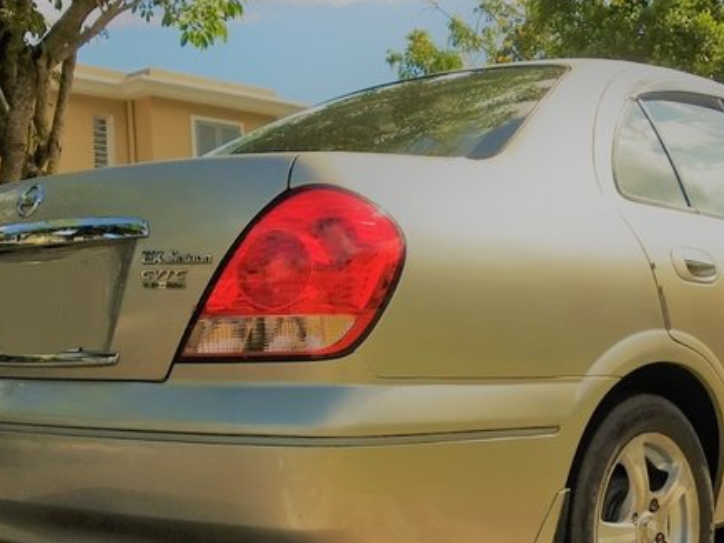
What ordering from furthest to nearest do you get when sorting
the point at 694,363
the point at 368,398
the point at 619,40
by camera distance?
the point at 619,40, the point at 694,363, the point at 368,398

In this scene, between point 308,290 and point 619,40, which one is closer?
point 308,290

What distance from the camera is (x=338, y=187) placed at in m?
2.47

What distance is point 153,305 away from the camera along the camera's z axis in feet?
8.30

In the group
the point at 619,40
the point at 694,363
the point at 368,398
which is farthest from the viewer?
the point at 619,40

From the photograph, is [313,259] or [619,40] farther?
[619,40]

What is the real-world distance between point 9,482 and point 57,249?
55 centimetres

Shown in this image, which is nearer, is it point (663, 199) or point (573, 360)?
point (573, 360)

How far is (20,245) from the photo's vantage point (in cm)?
280

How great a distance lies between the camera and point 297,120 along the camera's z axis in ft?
12.2

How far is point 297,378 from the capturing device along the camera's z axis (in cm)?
235

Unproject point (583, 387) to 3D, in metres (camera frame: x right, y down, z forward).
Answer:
(0.52, 0.27, 2.69)

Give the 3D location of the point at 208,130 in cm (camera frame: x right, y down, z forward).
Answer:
(-300, -275, 2273)

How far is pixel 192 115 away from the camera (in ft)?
72.4

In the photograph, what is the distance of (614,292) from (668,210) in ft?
1.52

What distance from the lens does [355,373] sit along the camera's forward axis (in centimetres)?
235

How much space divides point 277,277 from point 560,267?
2.30ft

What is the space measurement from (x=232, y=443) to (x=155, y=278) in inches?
17.4

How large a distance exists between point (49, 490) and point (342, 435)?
743mm

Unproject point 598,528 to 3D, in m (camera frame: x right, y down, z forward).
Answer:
(0.57, 0.63, 2.78)

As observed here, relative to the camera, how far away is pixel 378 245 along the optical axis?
2413 millimetres

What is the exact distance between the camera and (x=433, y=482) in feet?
7.90

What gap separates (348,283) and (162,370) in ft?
1.51
